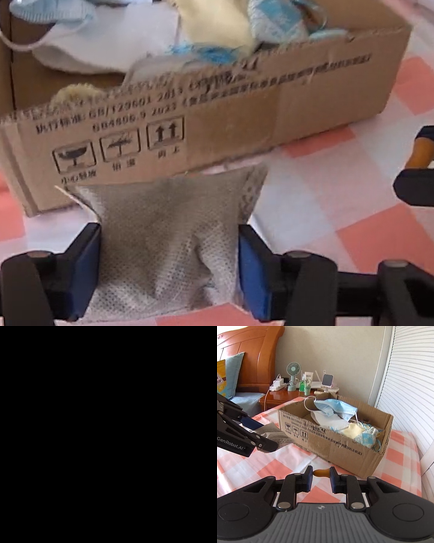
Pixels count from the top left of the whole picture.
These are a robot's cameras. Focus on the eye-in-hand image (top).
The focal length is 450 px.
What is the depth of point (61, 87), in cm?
29.9
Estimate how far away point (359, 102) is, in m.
0.27
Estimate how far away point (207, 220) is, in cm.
13.7
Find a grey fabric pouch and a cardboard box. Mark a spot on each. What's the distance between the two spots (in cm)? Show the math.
Grey fabric pouch: at (170, 241), depth ≈ 13.5 cm
Cardboard box: at (296, 109), depth ≈ 25.2 cm
Offset across the image ≈ 8.5 cm
Depth offset = 25.2 - 13.5 = 11.7 cm
Total distance = √(offset across the image² + depth offset²) = √(8.5² + 11.7²) = 14.5 cm
